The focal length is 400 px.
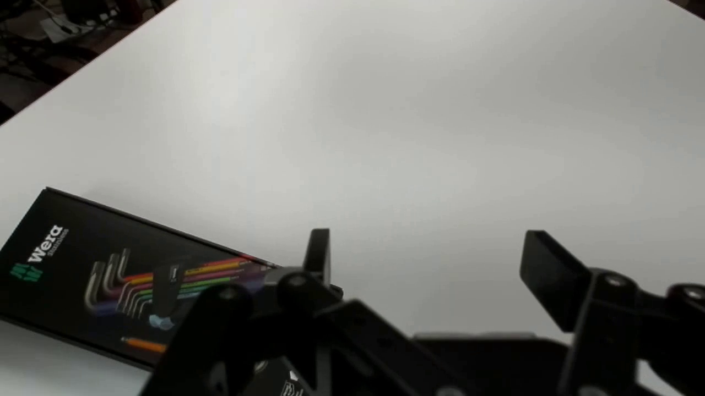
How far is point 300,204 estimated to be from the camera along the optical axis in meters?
0.367

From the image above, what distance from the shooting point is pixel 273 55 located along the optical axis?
1.402ft

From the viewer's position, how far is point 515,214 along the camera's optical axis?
394mm

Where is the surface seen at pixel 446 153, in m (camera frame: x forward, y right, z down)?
(0.410, 0.094, -0.047)

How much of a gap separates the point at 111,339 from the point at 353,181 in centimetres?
22.7

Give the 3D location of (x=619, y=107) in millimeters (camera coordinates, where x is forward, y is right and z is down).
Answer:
(466, 305, -107)

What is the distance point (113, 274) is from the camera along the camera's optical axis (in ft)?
0.957

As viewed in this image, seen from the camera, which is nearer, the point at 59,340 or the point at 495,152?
the point at 59,340

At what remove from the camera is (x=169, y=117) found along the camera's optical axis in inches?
15.04

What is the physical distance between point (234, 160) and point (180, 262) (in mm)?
112

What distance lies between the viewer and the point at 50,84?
3.768ft

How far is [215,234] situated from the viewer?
0.346 metres

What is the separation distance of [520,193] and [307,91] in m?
0.239

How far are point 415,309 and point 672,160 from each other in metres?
0.343

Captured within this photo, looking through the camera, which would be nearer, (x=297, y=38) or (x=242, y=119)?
(x=242, y=119)

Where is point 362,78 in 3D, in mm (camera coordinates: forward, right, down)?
(432, 9, -130)

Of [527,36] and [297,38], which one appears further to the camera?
[527,36]

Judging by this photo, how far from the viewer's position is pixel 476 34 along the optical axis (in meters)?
0.480

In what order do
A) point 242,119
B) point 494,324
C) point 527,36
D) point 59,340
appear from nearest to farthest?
1. point 59,340
2. point 494,324
3. point 242,119
4. point 527,36

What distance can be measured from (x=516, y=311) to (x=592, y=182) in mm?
168

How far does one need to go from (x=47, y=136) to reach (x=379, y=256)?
1.032 ft

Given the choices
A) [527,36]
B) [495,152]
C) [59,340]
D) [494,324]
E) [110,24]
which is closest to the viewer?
[59,340]

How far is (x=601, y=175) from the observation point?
42.5 cm
